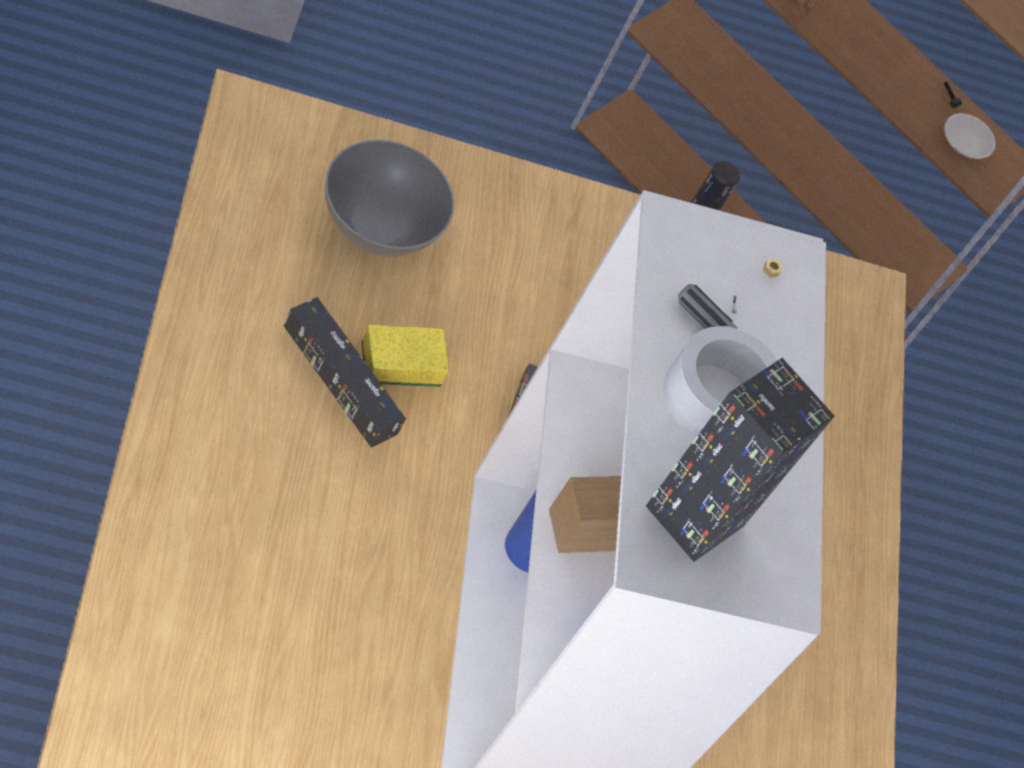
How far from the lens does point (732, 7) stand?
4.495 meters

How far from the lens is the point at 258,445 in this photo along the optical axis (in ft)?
8.955

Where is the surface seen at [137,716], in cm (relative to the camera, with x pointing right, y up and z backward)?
(-41.1, -36.5, -250.4)

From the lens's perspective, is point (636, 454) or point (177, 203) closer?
point (636, 454)

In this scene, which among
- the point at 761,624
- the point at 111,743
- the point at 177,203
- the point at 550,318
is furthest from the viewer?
the point at 177,203

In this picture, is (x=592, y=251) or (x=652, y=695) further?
(x=592, y=251)

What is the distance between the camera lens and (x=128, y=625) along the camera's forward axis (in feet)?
8.388

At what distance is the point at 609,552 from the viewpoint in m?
2.436

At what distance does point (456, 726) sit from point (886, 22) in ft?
5.481

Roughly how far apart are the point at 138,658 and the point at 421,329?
1.862ft

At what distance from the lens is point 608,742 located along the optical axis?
2.327 metres

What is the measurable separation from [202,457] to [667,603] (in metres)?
0.810

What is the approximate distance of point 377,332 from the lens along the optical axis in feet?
9.249

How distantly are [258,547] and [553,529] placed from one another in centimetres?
41.2

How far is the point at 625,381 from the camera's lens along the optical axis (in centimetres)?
256.1

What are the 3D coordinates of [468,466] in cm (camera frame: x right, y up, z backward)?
(-5.3, -10.1, -280.5)

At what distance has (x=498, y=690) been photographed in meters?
2.649

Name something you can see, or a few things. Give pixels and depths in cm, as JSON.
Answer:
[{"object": "box", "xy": [739, 458], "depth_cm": 198.1}]
